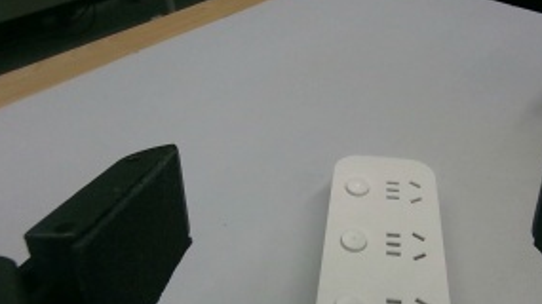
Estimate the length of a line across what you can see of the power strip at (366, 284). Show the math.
True span ≈ 6.6 cm
Edge pixels: (320, 284), (447, 284)
Span in the image = 447 − 320 = 127 px
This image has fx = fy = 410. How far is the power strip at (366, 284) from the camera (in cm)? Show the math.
Distance = focal length × true span ÷ span in the image = 410 × 6.6 ÷ 127 = 21.3 cm
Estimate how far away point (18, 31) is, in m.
2.113
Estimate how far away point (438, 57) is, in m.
0.445
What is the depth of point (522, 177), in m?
0.316
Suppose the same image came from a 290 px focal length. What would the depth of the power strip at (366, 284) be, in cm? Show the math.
Distance = focal length × true span ÷ span in the image = 290 × 6.6 ÷ 127 = 15.1 cm
